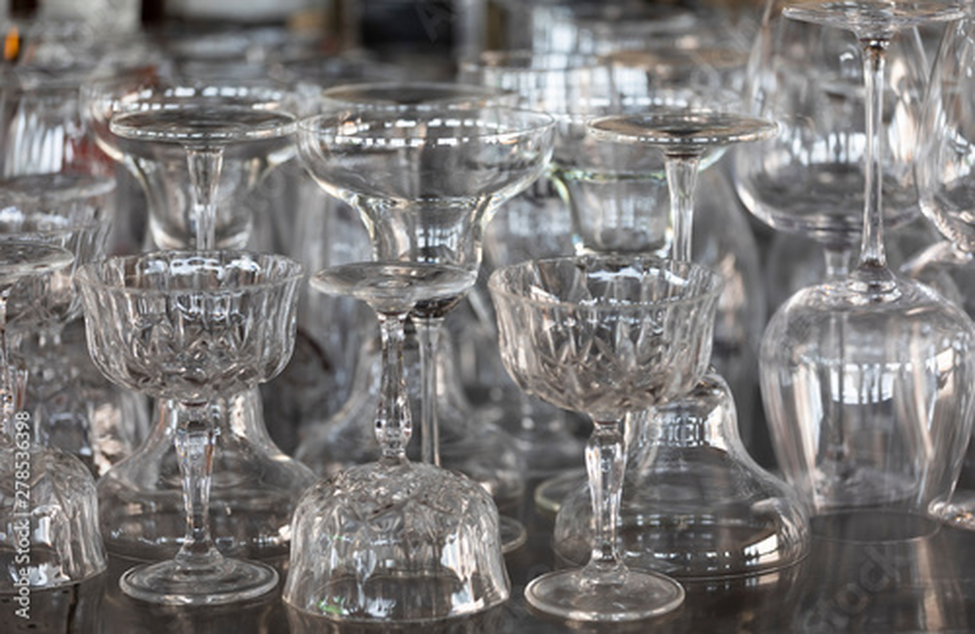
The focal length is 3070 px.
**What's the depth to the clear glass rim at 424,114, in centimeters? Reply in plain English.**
The clear glass rim at 424,114 lies at roughly 137.9 cm from the camera.

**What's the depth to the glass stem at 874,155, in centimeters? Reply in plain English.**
The glass stem at 874,155 lies at roughly 132.7 cm from the camera.

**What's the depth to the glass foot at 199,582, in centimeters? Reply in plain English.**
The glass foot at 199,582 lies at roughly 123.9 cm from the camera.

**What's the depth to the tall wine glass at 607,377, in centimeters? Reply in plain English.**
The tall wine glass at 607,377 lies at roughly 118.3 cm from the camera.

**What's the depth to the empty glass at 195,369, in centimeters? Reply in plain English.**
The empty glass at 195,369 lies at roughly 120.4 cm from the camera.

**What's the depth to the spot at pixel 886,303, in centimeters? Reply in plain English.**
The spot at pixel 886,303 lies at roughly 133.5 cm from the camera.

